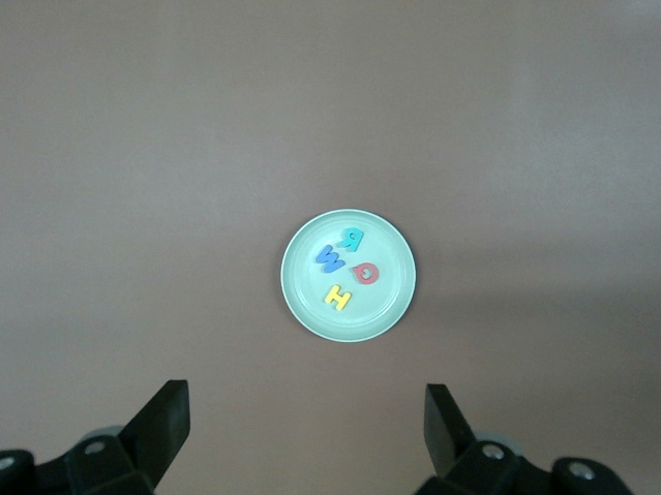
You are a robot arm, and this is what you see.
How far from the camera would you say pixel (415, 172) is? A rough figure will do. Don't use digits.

six hundred six millimetres

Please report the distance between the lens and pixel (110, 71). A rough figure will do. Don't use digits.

six hundred fourteen millimetres

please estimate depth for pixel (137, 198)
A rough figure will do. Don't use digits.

six hundred twenty-eight millimetres

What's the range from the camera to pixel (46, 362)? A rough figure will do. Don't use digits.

six hundred fifty-eight millimetres

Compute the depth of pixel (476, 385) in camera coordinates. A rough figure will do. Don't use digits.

six hundred thirty millimetres

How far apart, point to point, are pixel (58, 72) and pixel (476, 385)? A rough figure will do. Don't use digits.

eight hundred thirteen millimetres

